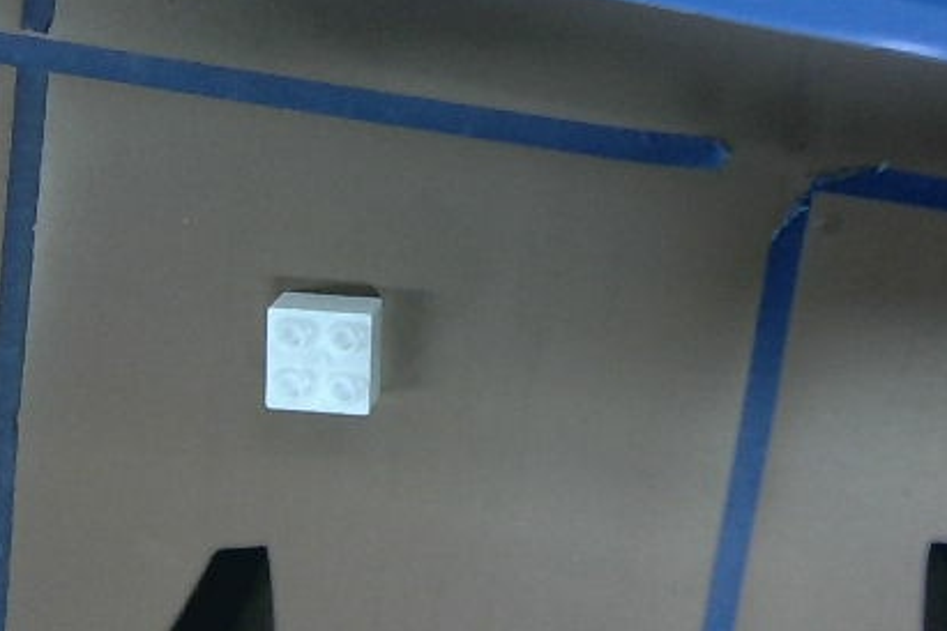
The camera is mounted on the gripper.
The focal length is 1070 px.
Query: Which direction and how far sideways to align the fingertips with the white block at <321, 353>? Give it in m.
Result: left: 0.074m
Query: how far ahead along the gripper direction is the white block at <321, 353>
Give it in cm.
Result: about 17.1cm
